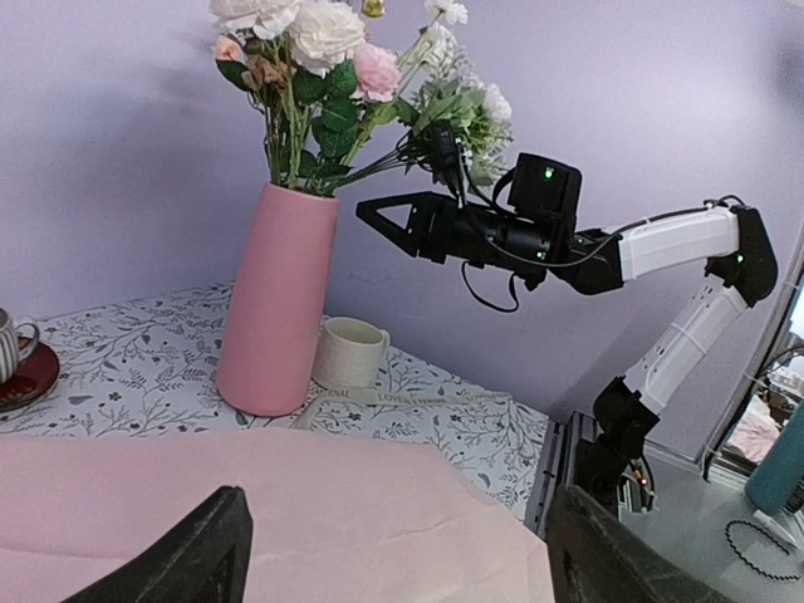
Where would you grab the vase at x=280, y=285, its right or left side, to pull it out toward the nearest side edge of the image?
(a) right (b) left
b

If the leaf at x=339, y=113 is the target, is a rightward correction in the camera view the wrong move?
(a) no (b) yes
b

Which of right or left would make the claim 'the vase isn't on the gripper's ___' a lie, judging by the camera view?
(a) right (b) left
b

